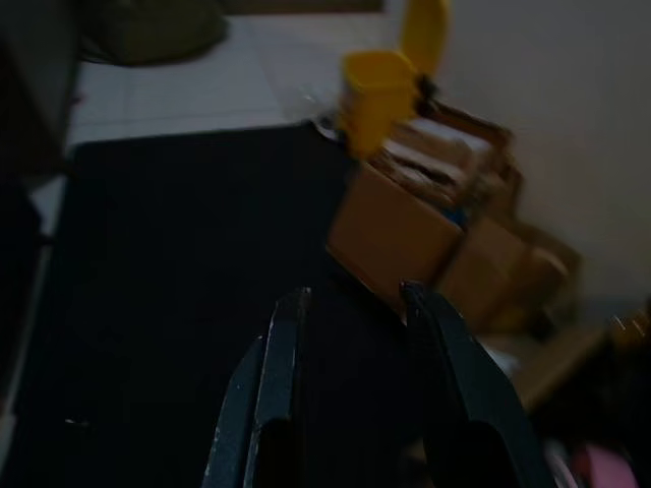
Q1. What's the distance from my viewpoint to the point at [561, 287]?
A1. 29.5 inches or so.

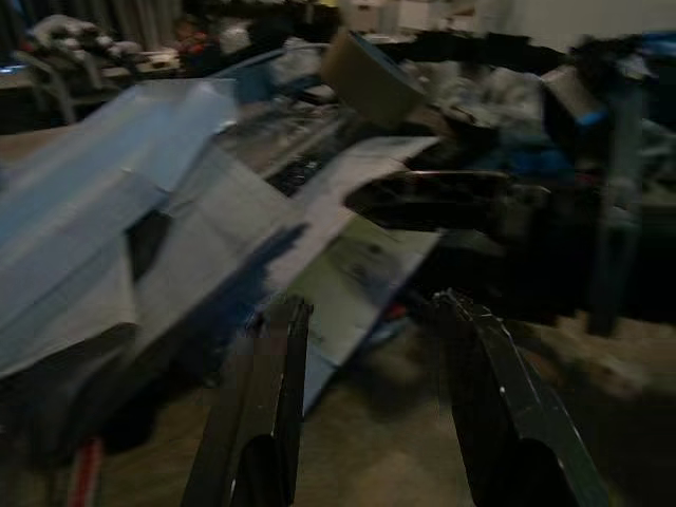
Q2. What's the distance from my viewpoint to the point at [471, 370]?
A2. 3.3 inches or so.

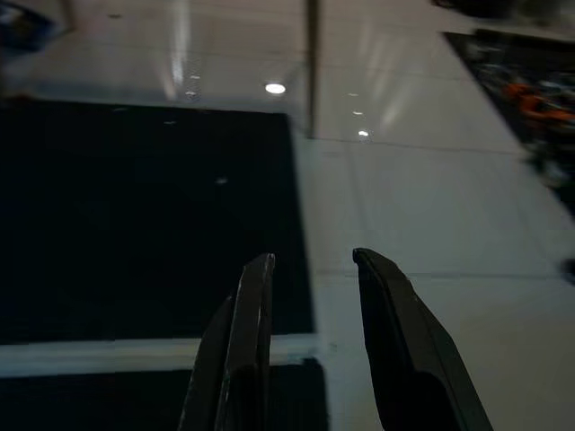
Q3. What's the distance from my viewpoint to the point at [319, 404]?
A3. 28.6 inches or so.

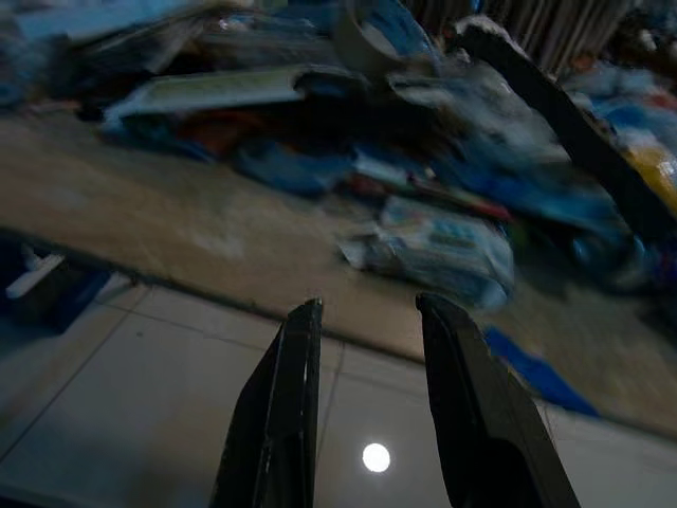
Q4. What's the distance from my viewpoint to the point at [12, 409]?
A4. 33.0 inches or so.

